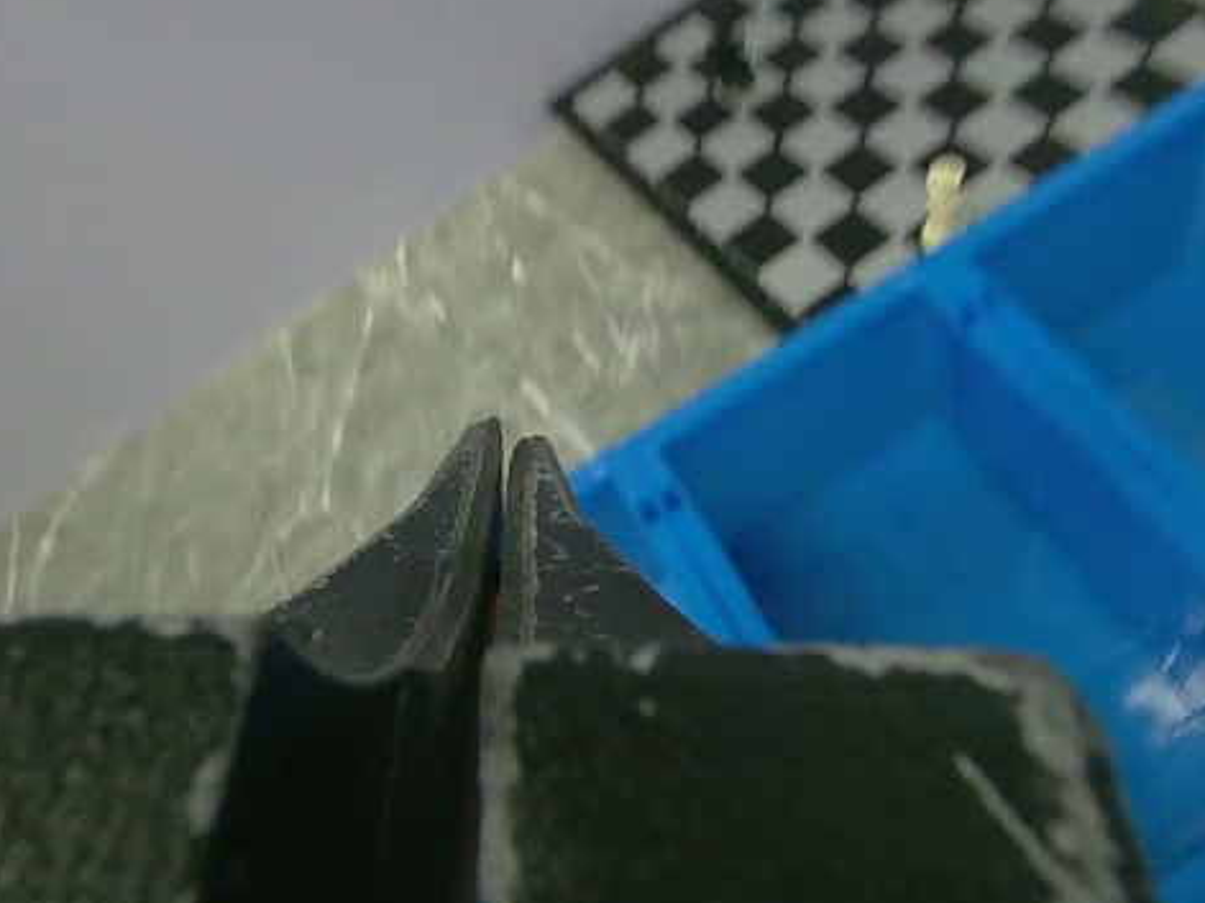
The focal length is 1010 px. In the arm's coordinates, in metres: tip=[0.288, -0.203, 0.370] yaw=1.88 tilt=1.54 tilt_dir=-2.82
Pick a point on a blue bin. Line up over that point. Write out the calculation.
Blue bin: pixel (1078, 443)
Where the gripper would land: (812, 873)
Offset right in the picture ≈ 0.127 m
Offset up in the picture ≈ 0.117 m
Picture right, in the arm's axes = (cos(yaw), sin(yaw)) = (cos(1.88), sin(1.88)) = (-0.304, 0.953)
Picture up, in the arm's axes = (-sin(yaw), cos(yaw)) = (-0.953, -0.304)
Move = offset right × picture right + offset up × picture up = 0.127 × (-0.304, 0.953) + 0.117 × (-0.953, -0.304) = (-0.150, 0.085) m
Target = tip + move = (0.288, -0.203) + (-0.150, 0.085) = (0.138, -0.118) m
Distance to move = √((-0.150)² + 0.085²) = 0.172 m
Lined up before the move (within 0.02 m)? 0.172 ≥ 0.02, so no
